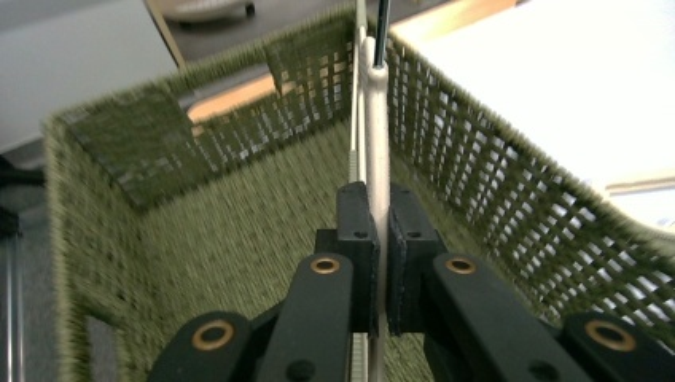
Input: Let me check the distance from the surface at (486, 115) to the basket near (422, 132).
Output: Somewhere around 7.8 cm.
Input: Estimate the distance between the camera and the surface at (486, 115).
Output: Approximately 21.6 cm.
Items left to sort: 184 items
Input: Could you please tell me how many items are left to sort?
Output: 184 items
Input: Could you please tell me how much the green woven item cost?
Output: I'm afraid the photo can't tell me what it cost.
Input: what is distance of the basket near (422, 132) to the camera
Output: I'd estimate 29.1 cm.
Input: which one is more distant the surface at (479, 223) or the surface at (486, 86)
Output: The surface at (486, 86) is farther.
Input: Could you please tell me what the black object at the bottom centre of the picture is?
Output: It is a black gripper with two jaws.
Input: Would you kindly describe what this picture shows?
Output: A black gripper holds a thin, pale, upright object over a green woven basket, with a bright white surface to the right.
